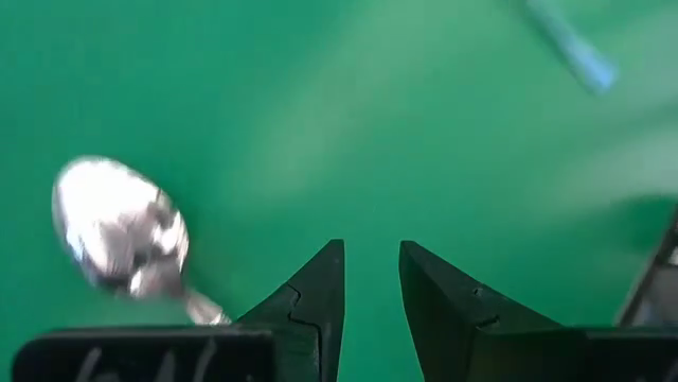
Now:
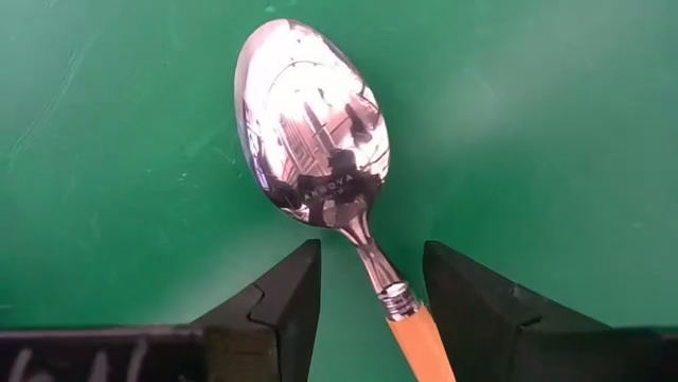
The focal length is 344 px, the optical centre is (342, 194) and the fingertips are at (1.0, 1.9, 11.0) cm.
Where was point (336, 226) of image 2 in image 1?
[161, 291]
